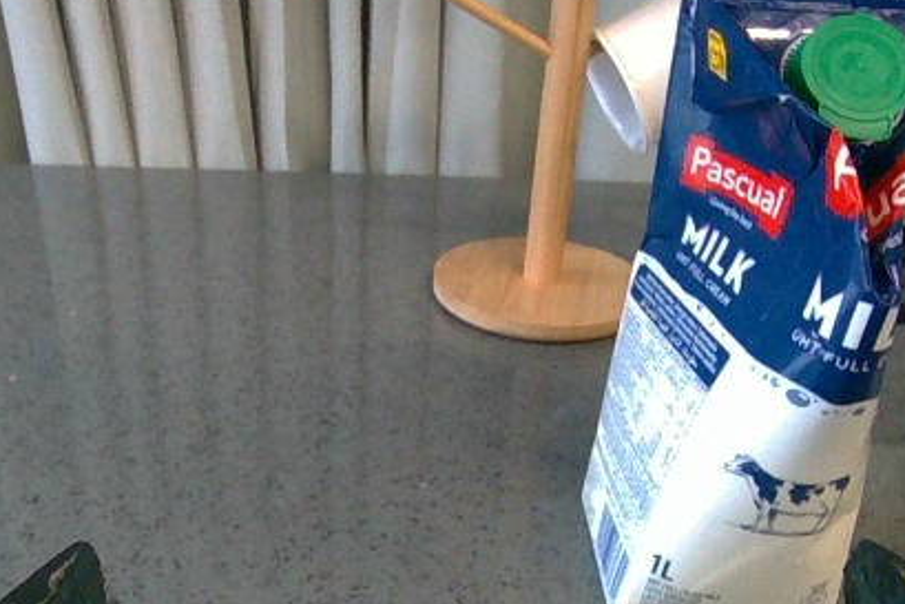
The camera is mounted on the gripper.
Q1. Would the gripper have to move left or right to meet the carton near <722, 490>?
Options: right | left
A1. right

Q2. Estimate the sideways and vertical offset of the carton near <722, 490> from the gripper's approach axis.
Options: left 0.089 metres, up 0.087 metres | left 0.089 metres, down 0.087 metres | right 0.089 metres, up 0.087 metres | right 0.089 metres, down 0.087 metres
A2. right 0.089 metres, down 0.087 metres

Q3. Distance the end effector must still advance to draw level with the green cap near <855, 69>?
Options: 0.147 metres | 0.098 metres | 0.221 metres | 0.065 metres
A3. 0.147 metres

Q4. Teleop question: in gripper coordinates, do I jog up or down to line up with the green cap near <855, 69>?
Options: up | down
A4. up

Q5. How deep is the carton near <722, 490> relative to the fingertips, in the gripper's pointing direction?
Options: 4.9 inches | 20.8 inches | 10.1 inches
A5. 4.9 inches

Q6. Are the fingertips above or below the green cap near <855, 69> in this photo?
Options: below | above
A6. below

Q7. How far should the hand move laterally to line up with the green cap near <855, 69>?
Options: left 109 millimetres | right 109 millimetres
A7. right 109 millimetres

